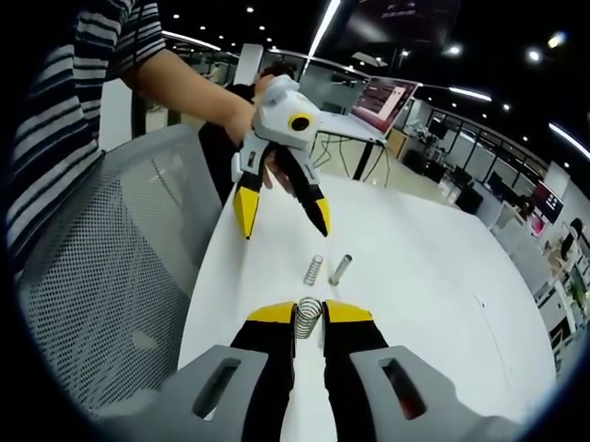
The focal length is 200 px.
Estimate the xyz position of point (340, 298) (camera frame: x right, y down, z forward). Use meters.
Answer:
(0.055, 0.113, 0.259)

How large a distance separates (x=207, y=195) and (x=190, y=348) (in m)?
0.252

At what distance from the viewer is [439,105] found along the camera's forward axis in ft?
13.149

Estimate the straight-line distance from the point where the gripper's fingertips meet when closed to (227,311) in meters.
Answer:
0.131

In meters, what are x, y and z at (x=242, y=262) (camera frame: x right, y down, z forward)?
(-0.085, 0.063, 0.268)

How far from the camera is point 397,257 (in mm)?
363

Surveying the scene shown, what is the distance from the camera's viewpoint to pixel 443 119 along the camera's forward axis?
399.3 cm

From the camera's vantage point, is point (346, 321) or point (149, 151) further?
point (149, 151)

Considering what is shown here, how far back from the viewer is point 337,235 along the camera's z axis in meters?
0.373

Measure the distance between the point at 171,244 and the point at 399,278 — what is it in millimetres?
374

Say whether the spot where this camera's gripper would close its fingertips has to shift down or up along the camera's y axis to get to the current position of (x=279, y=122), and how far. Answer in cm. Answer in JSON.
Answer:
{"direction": "up", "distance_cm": 17.4}

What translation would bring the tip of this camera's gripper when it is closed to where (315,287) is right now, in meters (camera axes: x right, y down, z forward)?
(0.015, 0.036, 0.140)

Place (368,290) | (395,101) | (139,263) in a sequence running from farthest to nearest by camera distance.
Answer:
(395,101), (368,290), (139,263)

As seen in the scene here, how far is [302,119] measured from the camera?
8.13 inches

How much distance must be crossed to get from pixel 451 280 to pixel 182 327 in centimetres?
52.1

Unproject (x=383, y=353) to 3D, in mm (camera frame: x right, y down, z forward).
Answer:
(29, 47, 53)

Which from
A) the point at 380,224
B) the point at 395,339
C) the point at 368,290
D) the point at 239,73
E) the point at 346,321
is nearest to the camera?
the point at 346,321

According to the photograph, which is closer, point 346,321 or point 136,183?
point 346,321

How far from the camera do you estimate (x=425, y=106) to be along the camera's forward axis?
4294mm

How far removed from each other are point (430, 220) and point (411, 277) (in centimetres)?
32.6

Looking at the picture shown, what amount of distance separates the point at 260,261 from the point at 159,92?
31.3 centimetres

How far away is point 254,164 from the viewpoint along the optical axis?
0.204m

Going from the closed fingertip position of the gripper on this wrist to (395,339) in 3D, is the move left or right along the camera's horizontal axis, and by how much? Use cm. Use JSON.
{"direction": "right", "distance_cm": 12.9}

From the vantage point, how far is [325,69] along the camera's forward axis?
4.362 metres

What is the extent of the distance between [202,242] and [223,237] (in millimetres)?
37

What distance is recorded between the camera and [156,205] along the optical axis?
0.201m
